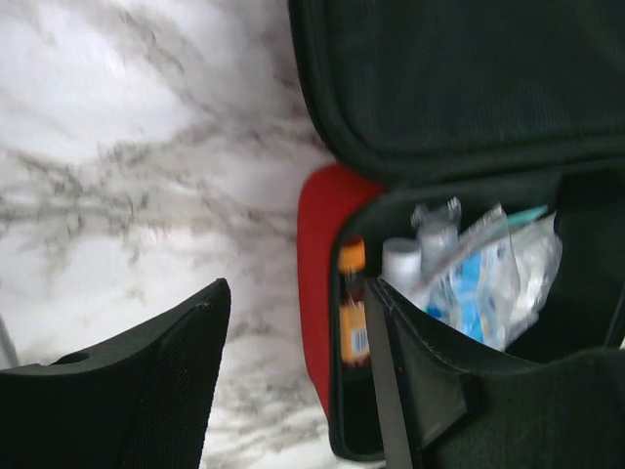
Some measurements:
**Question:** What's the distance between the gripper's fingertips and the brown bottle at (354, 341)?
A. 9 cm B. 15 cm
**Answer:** B

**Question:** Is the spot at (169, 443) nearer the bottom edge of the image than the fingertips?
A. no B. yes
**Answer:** B

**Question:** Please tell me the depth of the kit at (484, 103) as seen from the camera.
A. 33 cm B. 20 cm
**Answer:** B

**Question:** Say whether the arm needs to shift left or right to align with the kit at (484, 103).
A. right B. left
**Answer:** A

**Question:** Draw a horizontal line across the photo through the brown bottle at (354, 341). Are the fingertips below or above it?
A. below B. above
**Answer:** B

